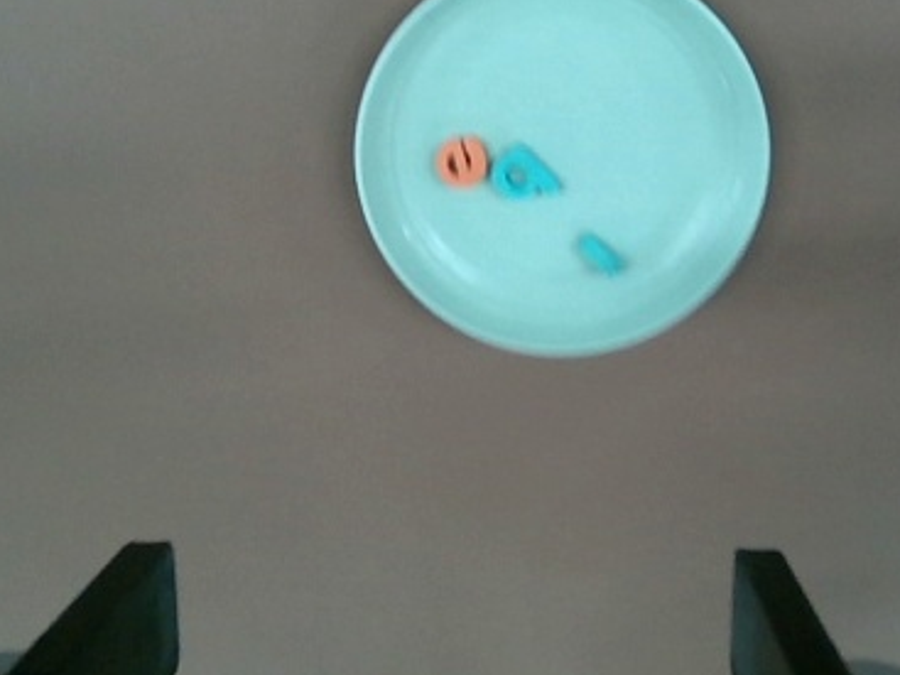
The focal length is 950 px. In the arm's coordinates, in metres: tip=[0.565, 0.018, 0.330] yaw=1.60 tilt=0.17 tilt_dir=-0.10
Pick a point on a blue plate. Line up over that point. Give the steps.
Blue plate: pixel (572, 55)
Spot straight below the gripper: (510, 161)
Offset right in the image ≈ 0.031 m
Offset up in the image ≈ 0.051 m
Image right, in the arm's axes = (cos(yaw), sin(yaw)) = (cos(1.60), sin(1.60)) = (-0.029, 1.000)
Image up, in the arm's axes = (-sin(yaw), cos(yaw)) = (-1.000, -0.029)
Move = offset right × image right + offset up × image up = 0.031 × (-0.029, 1.000) + 0.051 × (-1.000, -0.029) = (-0.052, 0.030) m
New position = tip + move = (0.565, 0.018) + (-0.052, 0.030) = (0.513, 0.048) m
Distance to move = √((-0.052)² + 0.030²) = 0.060 m
Lined up already (within 0.02 m)? 0.060 ≥ 0.02, so no
